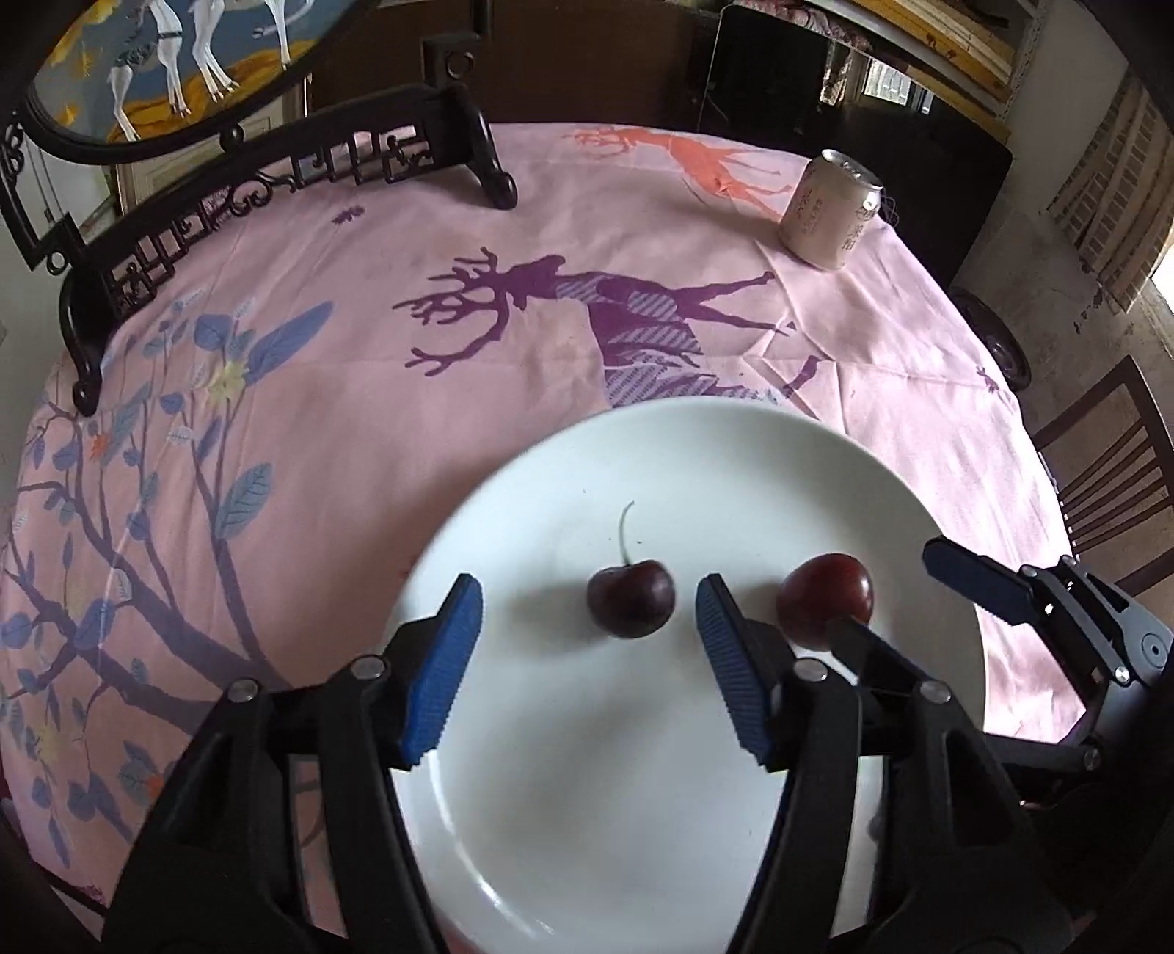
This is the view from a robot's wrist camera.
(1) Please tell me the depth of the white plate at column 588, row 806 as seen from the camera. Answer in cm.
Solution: Roughly 12.8 cm
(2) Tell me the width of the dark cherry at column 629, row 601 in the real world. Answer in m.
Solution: Roughly 0.029 m
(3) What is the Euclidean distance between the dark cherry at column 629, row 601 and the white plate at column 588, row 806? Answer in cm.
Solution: Roughly 8.1 cm
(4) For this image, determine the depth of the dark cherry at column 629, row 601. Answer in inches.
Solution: Roughly 5.5 in
